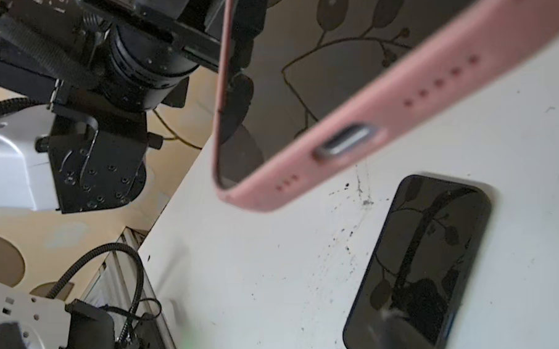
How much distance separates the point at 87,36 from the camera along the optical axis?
0.244 m

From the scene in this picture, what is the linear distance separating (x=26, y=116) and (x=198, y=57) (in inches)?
6.28

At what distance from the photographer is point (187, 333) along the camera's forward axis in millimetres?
524

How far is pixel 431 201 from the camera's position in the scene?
14.96 inches

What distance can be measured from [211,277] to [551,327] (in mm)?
342

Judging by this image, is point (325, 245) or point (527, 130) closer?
point (527, 130)

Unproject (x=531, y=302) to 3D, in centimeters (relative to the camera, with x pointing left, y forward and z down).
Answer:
(-15.6, 31.9, 7.3)

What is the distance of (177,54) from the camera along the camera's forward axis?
21.1cm

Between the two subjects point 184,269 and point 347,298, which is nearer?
point 347,298

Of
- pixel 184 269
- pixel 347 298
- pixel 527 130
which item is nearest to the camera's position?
pixel 527 130

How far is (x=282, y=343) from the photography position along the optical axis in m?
0.429

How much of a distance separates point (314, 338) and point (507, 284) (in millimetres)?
160

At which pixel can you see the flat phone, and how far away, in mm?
(420,262), 366 mm

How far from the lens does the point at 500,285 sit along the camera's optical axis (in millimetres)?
334

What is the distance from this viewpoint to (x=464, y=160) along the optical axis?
38.7cm

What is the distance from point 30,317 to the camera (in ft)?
1.283

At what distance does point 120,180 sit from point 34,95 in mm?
84

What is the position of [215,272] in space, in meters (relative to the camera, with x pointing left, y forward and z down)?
(0.084, 0.538, 0.112)
